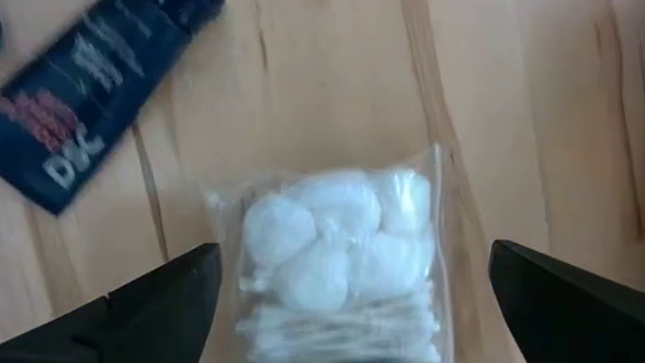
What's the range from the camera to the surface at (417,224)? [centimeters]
Roughly 16 cm.
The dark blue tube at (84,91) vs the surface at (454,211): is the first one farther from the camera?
No
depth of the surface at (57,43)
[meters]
I'd estimate 0.14 m.
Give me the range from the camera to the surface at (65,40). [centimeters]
It's about 14 cm away.
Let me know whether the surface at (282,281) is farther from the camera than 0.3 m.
No
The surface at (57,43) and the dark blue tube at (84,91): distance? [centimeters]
2 cm or so.
